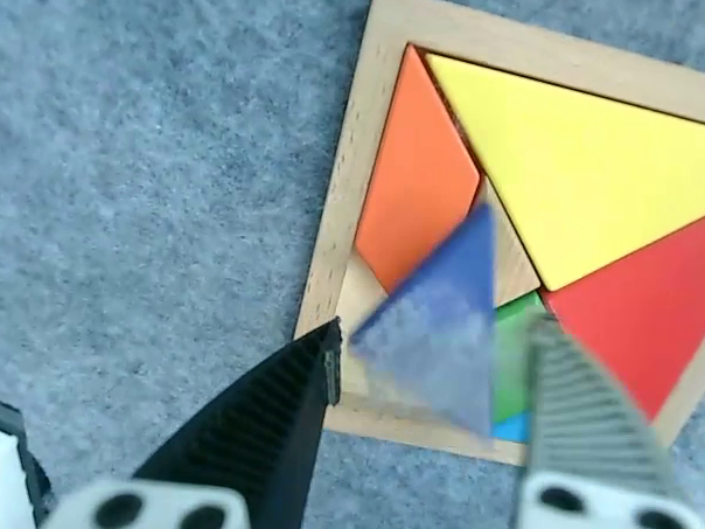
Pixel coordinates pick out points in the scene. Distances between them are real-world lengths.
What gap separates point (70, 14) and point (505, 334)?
130mm

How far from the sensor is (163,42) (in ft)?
0.392

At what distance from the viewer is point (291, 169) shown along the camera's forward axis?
13.2cm

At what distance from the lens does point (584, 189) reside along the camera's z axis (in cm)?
12.7

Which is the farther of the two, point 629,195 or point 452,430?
point 452,430

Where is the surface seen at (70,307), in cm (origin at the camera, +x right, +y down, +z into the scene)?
(-7.7, 1.2, 14.6)

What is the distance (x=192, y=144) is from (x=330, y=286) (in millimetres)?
49

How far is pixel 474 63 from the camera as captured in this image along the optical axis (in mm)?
117

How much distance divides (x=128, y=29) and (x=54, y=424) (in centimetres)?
11.7

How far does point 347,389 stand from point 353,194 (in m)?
0.061

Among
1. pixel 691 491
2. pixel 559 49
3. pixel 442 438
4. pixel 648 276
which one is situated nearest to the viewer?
pixel 559 49

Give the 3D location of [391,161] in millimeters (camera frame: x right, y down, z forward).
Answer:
(9, -24, 124)

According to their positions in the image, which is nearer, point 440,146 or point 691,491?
point 440,146

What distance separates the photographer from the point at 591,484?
0.077 meters

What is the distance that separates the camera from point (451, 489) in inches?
6.96

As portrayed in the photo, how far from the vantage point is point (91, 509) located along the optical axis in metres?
0.072

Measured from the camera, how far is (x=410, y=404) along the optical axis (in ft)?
0.512

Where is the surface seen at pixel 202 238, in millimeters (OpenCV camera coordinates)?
(-39, -7, 139)

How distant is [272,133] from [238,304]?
0.048 meters

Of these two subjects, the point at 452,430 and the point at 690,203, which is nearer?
the point at 690,203

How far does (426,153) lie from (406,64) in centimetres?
2.0

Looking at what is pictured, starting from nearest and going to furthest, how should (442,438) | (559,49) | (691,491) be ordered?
1. (559,49)
2. (442,438)
3. (691,491)

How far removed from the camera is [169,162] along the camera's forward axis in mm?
130
